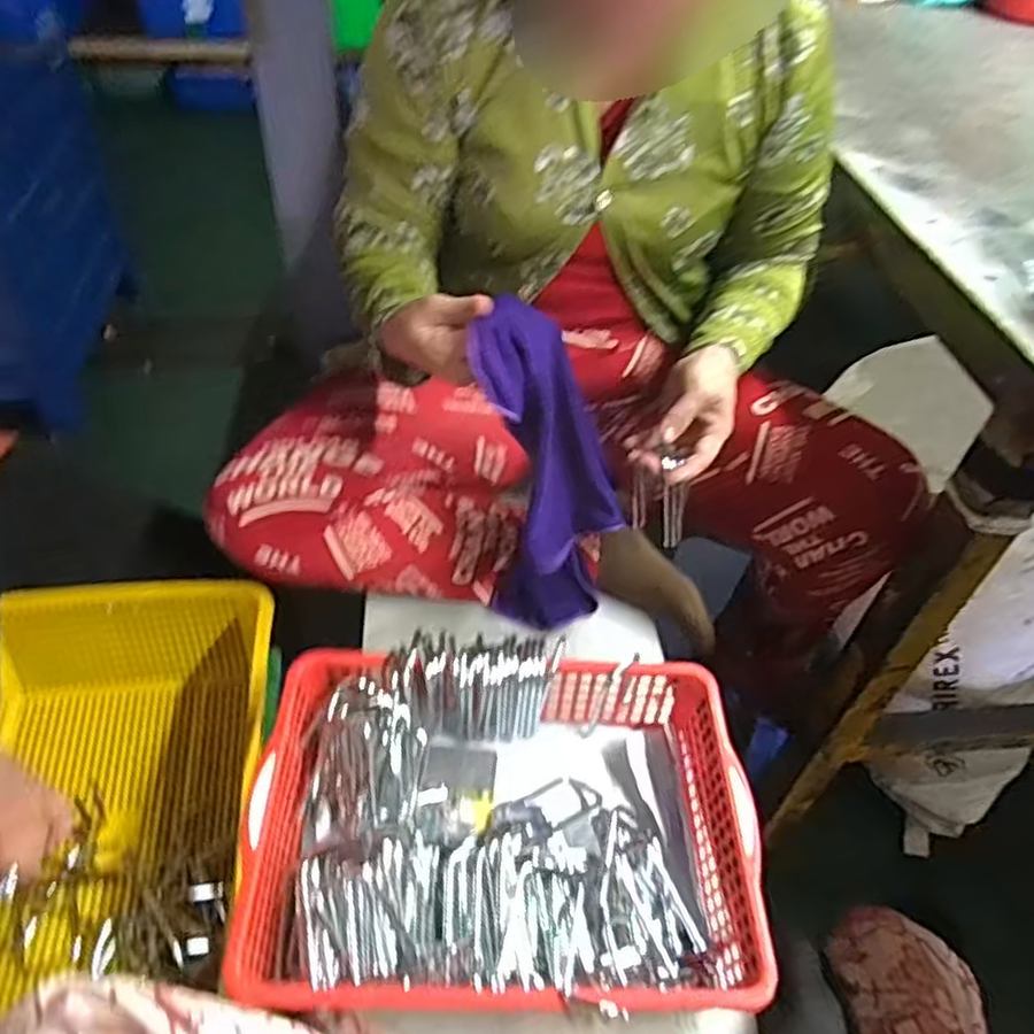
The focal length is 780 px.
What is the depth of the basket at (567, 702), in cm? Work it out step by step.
Edge pixels: (243, 829), (761, 829)
True size: about 41.4 cm
Apparent size = 761 - 243 = 518 px
Depth = focal length * true size / apparent size = 780 * 41.4 / 518 = 62.3 cm
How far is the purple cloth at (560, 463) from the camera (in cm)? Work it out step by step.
Edge pixels: (513, 295), (547, 630)
True size: about 30.2 cm
Apparent size = sqrt((547 - 513)^2 + (630 - 295)^2) = 337 px
Depth = focal length * true size / apparent size = 780 * 30.2 / 337 = 69.9 cm
